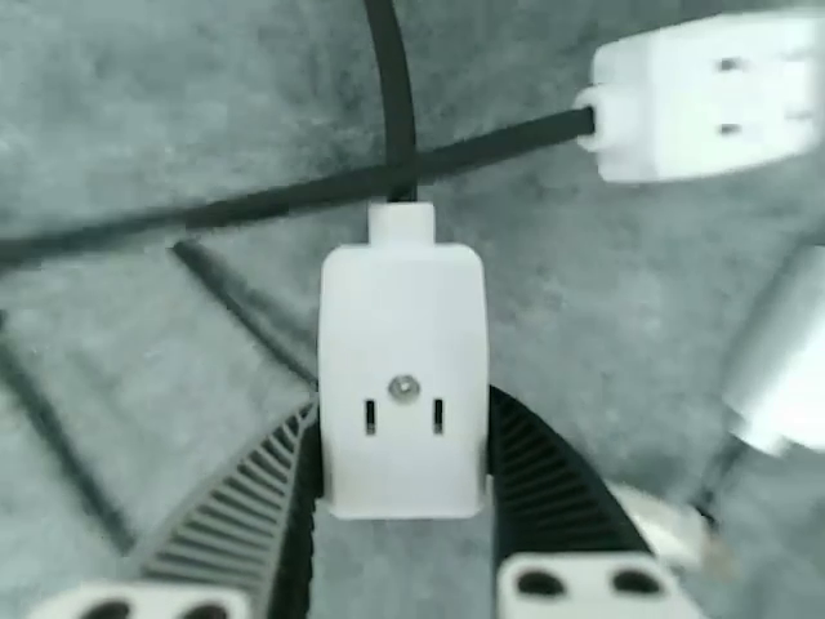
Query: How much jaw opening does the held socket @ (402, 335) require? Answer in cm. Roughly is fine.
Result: 3 centimetres
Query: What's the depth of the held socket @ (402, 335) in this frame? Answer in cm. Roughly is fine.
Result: 11 centimetres
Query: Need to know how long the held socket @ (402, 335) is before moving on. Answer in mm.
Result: 59 millimetres
